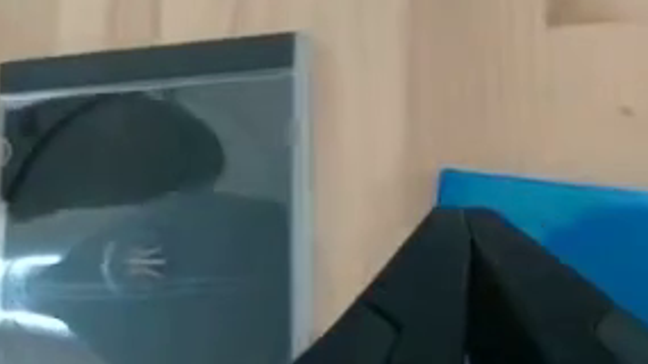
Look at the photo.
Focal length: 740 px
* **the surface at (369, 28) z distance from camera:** 24.6 cm
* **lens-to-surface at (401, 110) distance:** 24.0 cm
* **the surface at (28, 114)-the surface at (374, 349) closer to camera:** the surface at (374, 349)
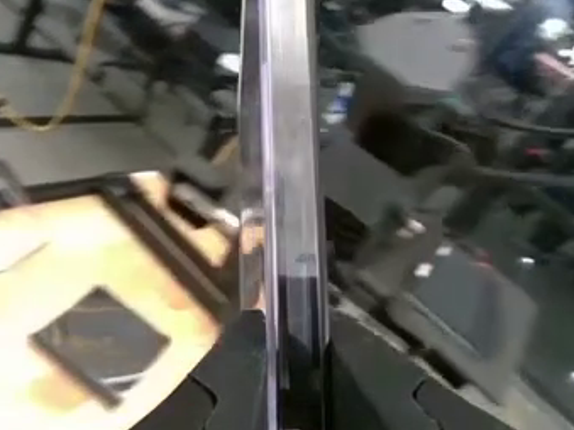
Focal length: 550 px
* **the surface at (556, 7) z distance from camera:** 328.8 cm
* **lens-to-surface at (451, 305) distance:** 116.1 cm
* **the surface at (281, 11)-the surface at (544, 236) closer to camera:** the surface at (281, 11)
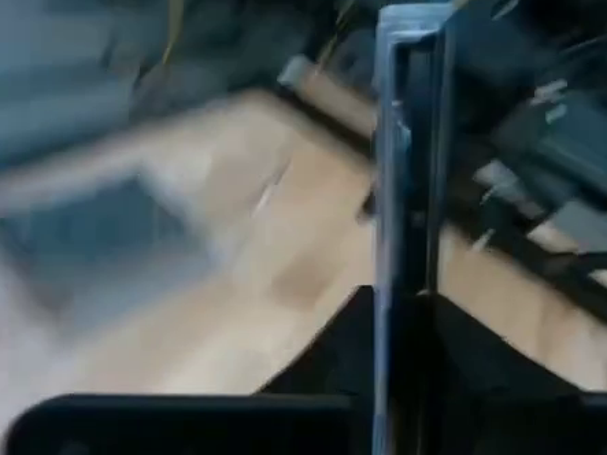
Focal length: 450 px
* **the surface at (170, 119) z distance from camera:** 56.8 cm
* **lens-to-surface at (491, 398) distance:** 5.5 cm
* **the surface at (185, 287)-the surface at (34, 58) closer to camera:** the surface at (185, 287)
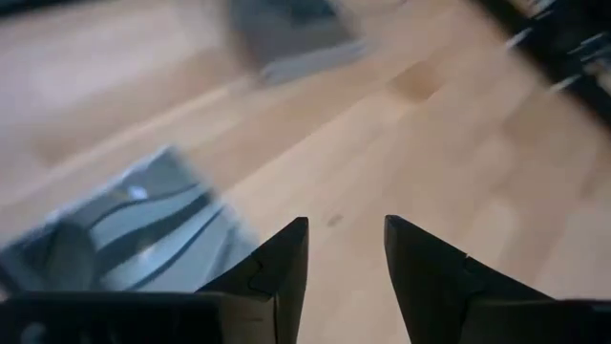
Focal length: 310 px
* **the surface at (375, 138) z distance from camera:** 37.1 cm
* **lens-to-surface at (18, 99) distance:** 25.9 cm
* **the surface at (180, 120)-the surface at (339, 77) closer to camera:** the surface at (180, 120)
